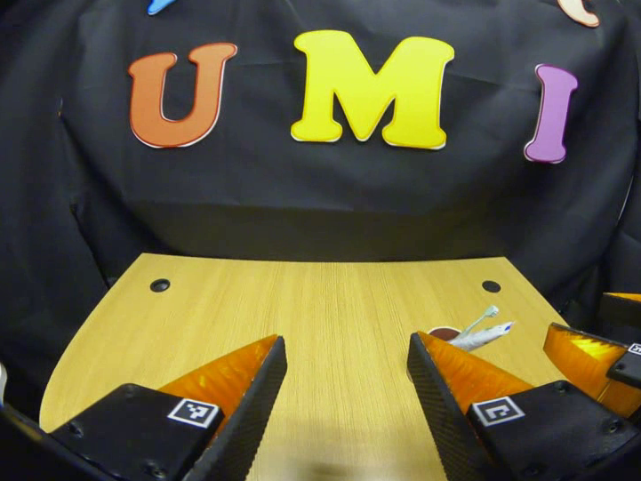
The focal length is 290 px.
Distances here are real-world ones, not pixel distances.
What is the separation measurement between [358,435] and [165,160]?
0.497m

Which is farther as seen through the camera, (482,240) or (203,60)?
(482,240)

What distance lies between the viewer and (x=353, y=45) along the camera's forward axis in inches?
12.75

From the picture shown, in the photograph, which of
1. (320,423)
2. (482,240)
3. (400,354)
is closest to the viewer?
(320,423)

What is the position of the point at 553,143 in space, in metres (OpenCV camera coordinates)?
(0.449, -0.211, 0.384)

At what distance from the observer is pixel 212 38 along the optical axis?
1.007ft

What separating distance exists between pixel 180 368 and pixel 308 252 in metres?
0.297

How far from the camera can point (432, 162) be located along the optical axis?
1.374ft

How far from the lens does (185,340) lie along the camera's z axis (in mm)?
313

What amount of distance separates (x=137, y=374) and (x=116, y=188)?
0.356m

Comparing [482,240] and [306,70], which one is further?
[482,240]

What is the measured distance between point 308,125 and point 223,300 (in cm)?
31.2

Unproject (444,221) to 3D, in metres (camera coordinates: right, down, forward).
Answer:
(0.225, -0.037, 0.478)

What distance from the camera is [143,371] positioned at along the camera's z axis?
0.257 meters

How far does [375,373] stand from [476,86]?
0.506 m

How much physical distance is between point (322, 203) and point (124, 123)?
1.230 feet

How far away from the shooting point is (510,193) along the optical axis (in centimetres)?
45.2

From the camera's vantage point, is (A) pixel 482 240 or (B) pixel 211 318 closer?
(B) pixel 211 318

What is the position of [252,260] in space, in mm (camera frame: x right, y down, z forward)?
(-119, 41, 483)

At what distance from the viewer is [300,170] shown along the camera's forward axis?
0.408 metres

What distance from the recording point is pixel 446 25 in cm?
28.3

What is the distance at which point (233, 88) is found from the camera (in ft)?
1.147

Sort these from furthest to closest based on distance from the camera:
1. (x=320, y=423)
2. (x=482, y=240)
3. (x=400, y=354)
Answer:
(x=482, y=240), (x=400, y=354), (x=320, y=423)
